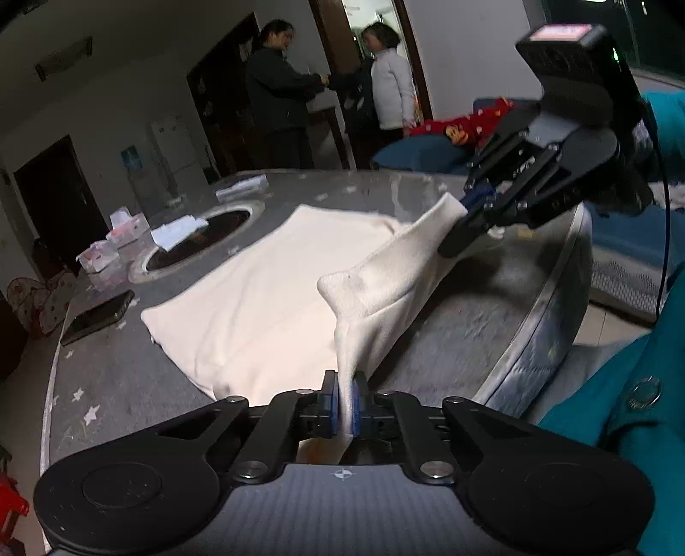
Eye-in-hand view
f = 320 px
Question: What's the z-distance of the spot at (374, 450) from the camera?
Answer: 15.9 cm

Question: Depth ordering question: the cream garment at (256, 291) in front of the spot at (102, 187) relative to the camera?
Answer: yes

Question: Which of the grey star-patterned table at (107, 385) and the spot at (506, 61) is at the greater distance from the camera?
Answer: the spot at (506, 61)

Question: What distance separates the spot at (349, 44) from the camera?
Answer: 199.8 cm

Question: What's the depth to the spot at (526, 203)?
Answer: 15.8 cm

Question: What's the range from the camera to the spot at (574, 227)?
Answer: 27.5 cm

